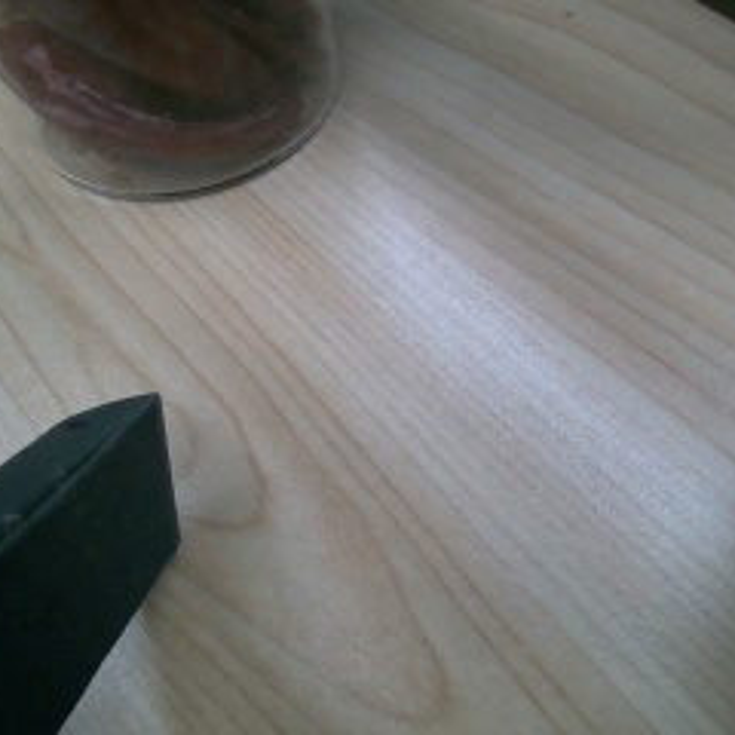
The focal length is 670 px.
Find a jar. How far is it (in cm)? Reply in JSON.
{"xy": [176, 90], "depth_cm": 11.0}
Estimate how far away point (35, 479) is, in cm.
6.2
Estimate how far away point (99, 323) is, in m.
0.112
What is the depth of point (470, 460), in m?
0.101
